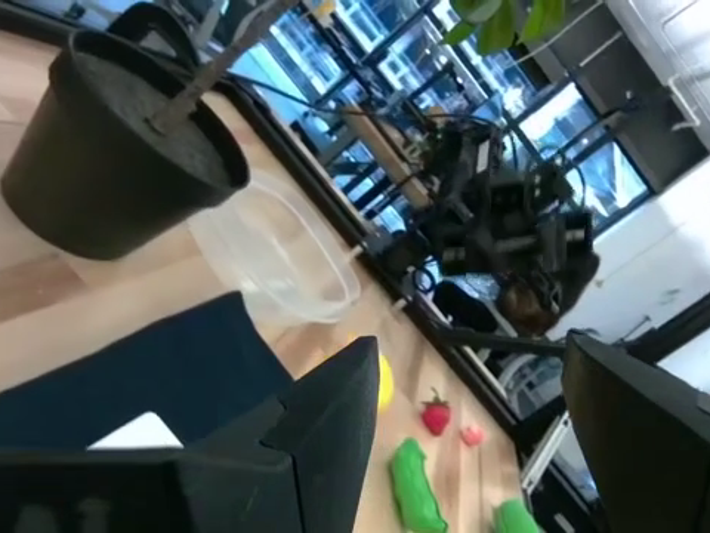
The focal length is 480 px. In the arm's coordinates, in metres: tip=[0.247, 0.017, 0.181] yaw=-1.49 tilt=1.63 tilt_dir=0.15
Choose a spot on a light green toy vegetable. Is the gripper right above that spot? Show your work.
Light green toy vegetable: pixel (420, 513)
Spot straight below the gripper: below the picture
Offset right in the picture ≈ 0.181 m
Offset up in the picture ≈ 0.224 m
Picture right, in the arm's axes = (cos(yaw), sin(yaw)) = (cos(-1.49), sin(-1.49)) = (0.081, -0.997)
Picture up, in the arm's axes = (-sin(yaw), cos(yaw)) = (0.997, 0.081)
Move = offset right * picture right + offset up * picture up = 0.181 * (0.081, -0.997) + 0.224 * (0.997, 0.081) = (0.238, -0.162) m
New position = tip + move = (0.247, 0.017) + (0.238, -0.162) = (0.485, -0.145) m
Distance to move = sqrt(0.238^2 + (-0.162)^2) = 0.288 m
Lined up (within 0.02 m)? 0.288 >= 0.02, so no
